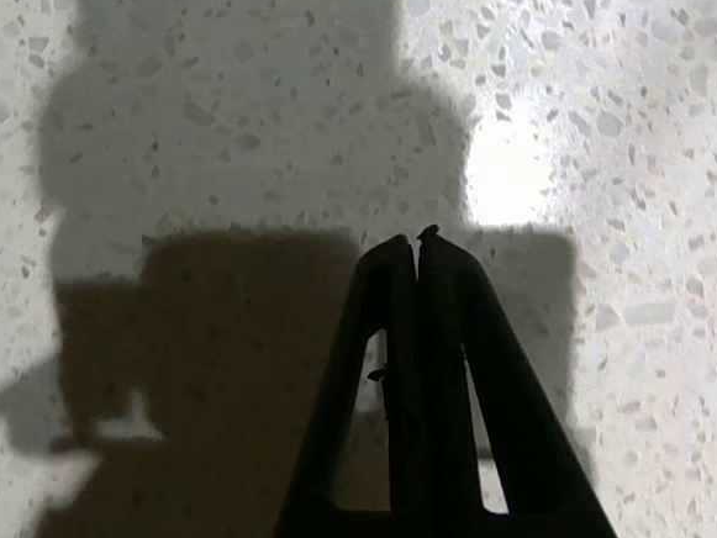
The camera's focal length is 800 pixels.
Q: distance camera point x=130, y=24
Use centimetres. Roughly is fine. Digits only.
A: 17
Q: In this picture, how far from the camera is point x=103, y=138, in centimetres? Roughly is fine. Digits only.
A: 18
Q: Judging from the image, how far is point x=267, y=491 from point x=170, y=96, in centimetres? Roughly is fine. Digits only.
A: 9
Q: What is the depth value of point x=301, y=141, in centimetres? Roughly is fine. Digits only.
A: 18
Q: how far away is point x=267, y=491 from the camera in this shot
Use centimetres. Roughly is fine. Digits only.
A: 19
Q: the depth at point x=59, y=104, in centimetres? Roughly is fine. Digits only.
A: 18
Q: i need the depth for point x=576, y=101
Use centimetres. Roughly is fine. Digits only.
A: 17
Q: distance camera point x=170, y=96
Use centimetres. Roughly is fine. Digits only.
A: 17
